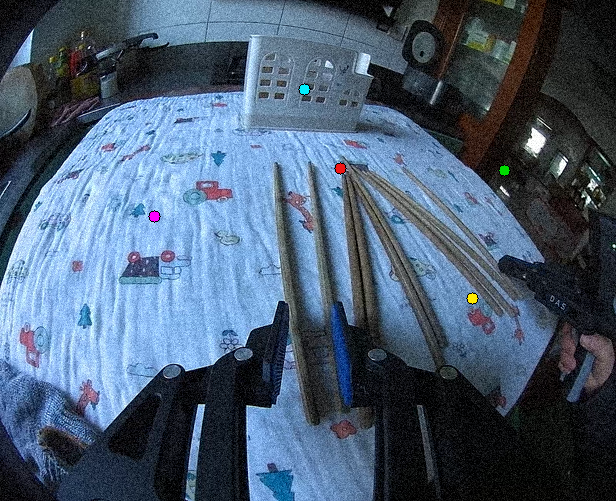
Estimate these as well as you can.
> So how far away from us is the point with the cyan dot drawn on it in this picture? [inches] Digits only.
11.0
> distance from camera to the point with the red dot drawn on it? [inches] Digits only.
10.7
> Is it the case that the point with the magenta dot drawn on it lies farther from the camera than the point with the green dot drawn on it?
No.
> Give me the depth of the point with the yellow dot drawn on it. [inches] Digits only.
7.3
